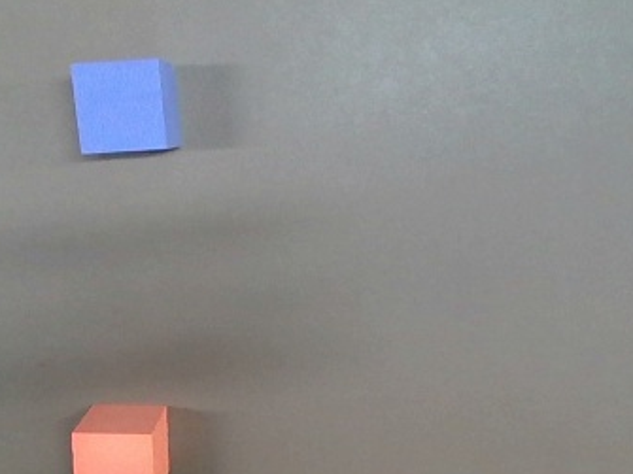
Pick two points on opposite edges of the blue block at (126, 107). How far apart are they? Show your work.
Physical span ≈ 6.0 cm
Edges: (123, 62), (129, 152)
Apparent span = sqrt((129 - 123)^2 + (152 - 62)^2) = 90 px
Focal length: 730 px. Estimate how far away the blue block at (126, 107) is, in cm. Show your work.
Distance from the camera = focal length * physical span / apparent span = 730 * 6.0 / 90 = 48.7 cm
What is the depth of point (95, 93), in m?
0.490
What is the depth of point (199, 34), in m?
0.533
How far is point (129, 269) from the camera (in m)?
0.579
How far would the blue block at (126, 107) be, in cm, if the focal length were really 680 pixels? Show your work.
Distance from the camera = focal length * physical span / apparent span = 680 * 6.0 / 90 = 45.3 cm
